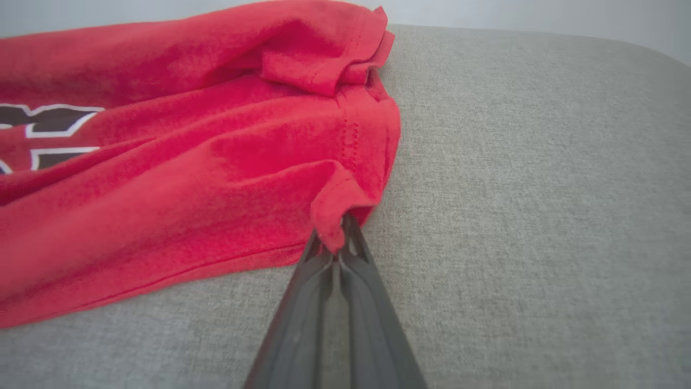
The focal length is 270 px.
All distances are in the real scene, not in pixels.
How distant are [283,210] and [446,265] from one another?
6.8 centimetres

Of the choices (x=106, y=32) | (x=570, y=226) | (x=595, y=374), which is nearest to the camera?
(x=595, y=374)

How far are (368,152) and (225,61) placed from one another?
0.096 m

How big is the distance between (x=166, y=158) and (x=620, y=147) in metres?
0.235

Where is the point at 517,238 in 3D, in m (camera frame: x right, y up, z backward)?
(0.070, -0.010, -0.107)

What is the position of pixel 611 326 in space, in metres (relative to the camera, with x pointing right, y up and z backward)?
(0.095, -0.040, -0.089)

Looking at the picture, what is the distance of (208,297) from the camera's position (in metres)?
0.098

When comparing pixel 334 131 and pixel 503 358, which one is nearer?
pixel 503 358

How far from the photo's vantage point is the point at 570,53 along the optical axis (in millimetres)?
204

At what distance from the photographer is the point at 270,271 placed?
10.6 centimetres

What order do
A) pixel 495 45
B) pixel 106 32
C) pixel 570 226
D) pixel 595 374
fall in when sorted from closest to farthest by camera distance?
1. pixel 595 374
2. pixel 570 226
3. pixel 106 32
4. pixel 495 45

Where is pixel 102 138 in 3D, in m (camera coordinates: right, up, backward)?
(-0.126, 0.040, -0.131)

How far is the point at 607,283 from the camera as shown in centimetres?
9.7

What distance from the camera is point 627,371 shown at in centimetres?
8.2

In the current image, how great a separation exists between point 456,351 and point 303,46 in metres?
0.164

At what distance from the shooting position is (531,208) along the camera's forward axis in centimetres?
11.5

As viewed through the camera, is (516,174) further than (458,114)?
No

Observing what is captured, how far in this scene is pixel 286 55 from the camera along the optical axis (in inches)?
5.79

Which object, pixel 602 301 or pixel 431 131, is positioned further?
pixel 431 131

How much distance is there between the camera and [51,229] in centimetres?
10.0

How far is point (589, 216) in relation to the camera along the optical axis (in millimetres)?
113

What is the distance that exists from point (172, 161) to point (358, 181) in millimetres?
81
